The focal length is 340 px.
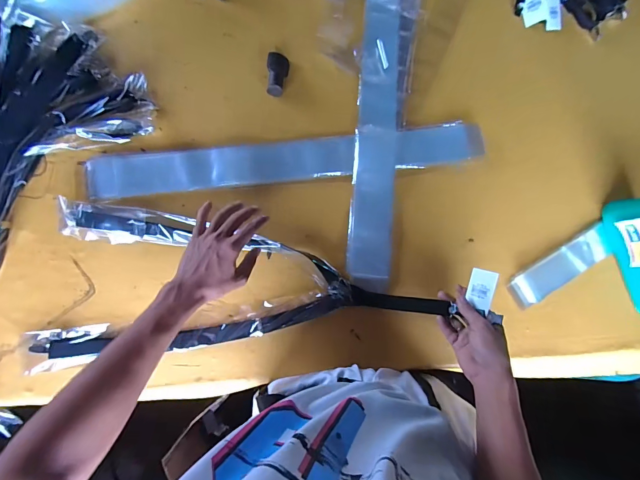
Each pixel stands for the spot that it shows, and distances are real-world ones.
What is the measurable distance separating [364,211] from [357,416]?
0.339m

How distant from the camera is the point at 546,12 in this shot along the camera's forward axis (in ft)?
2.226

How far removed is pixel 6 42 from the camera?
1.677 ft

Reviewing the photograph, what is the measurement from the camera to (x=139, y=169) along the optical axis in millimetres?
557

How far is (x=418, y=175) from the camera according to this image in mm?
624

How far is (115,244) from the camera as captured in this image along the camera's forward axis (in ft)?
1.758

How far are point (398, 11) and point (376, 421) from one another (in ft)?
2.300

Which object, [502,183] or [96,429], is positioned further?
[502,183]

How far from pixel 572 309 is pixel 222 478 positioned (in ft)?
2.073

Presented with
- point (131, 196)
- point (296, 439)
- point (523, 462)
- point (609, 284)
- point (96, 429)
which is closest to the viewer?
point (296, 439)

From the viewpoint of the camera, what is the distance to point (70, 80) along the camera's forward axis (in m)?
0.539

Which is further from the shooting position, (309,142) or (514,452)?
(309,142)

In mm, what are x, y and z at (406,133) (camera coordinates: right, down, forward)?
(159, -195, 625)

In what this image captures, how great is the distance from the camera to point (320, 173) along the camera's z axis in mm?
596

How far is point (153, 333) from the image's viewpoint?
409 mm

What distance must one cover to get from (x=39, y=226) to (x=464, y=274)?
2.265 ft

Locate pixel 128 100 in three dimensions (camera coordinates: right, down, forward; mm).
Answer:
(-316, -229, 562)

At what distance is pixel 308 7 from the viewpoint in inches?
24.49

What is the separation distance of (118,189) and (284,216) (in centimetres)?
27.0

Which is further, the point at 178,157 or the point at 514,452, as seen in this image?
the point at 178,157

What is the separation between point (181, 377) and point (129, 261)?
7.84 inches

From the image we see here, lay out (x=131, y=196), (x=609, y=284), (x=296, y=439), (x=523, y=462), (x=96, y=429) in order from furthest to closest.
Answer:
(x=609, y=284) > (x=131, y=196) > (x=523, y=462) > (x=96, y=429) > (x=296, y=439)

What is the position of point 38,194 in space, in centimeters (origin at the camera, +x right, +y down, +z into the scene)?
(-44.6, -7.2, 54.1)
